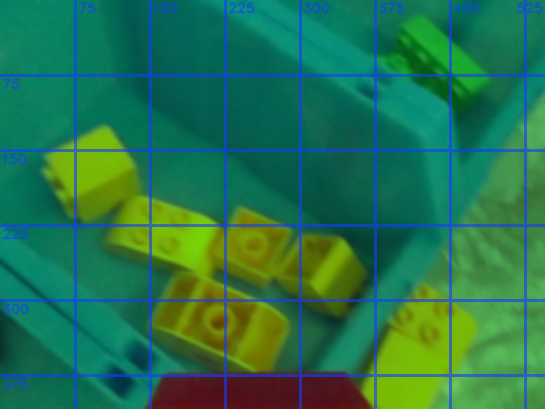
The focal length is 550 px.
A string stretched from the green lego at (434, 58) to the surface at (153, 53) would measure 17.4 cm.
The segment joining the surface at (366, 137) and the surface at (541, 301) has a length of 16.2 cm.
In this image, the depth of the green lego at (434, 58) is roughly 35.3 cm.
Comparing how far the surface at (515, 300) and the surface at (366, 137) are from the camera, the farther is the surface at (515, 300).
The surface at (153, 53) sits 30.9 cm from the camera.
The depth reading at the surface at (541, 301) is 32.2 cm.
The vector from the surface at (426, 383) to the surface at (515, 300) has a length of 9.5 cm.
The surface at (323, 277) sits 28.1 cm from the camera.
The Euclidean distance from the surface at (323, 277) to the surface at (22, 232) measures 17.1 cm.
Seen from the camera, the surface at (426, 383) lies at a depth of 26.1 cm.
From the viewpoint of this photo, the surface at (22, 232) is 30.2 cm away.
